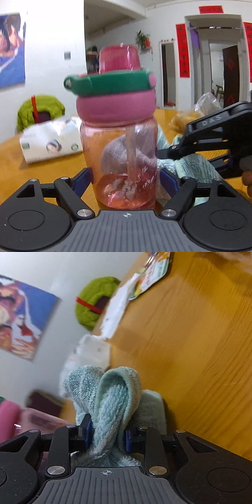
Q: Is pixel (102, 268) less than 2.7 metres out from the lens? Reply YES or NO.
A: YES.
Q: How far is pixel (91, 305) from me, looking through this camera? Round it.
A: 1.3 metres.
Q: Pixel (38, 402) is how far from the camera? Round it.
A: 1.6 metres.
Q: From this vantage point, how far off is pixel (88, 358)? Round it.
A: 0.3 metres.
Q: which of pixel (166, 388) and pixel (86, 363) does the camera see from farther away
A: Pixel (86, 363).
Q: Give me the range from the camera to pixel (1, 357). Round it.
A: 1.4 metres.
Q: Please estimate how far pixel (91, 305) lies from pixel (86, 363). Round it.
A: 1.1 metres.
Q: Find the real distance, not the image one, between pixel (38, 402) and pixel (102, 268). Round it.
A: 1.5 metres.
